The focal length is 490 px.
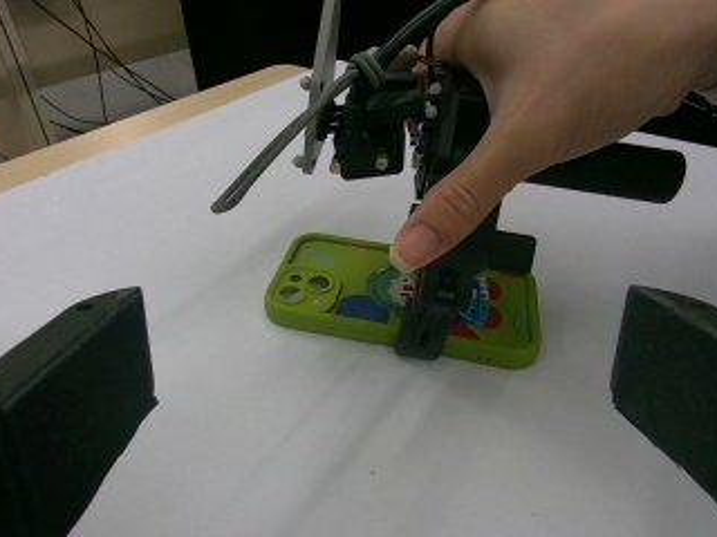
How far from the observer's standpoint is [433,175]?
0.20 meters

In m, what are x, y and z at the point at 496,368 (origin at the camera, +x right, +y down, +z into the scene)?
(0.072, 0.052, 0.258)

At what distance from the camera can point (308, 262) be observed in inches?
11.88

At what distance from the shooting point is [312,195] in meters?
0.38

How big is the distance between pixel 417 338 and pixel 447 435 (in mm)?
47

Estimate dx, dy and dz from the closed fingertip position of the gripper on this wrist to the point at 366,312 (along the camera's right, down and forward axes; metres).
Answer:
(-0.002, 0.017, 0.157)

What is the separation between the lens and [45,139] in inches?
60.88

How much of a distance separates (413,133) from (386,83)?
2.6 centimetres

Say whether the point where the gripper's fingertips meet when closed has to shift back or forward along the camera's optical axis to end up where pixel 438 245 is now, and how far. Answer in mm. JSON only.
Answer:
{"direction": "forward", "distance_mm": 66}

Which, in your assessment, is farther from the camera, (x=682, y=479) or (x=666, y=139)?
(x=666, y=139)

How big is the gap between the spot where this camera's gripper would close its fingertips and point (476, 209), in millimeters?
78

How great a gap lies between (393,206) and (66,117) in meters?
2.09

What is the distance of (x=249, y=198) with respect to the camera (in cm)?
37.8

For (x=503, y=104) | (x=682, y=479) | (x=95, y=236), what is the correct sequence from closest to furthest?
(x=503, y=104)
(x=682, y=479)
(x=95, y=236)

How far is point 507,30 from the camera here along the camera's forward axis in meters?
0.18

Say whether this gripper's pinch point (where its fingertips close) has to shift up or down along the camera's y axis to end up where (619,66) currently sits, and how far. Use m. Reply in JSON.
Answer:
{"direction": "up", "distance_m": 0.075}

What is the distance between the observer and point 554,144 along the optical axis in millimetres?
171

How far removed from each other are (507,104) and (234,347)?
0.18 m

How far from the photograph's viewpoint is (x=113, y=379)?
0.08 meters

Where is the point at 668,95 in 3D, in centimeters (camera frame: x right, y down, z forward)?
(10.7, -6.0, 17.0)

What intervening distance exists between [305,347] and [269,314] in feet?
0.10

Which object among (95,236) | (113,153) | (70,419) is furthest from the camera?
(113,153)

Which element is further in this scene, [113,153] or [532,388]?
[113,153]

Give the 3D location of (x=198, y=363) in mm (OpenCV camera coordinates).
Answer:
(-83, 49, 250)

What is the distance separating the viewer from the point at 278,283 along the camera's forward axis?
28.4cm

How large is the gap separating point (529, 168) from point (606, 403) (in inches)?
5.42

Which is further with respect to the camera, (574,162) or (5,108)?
(5,108)
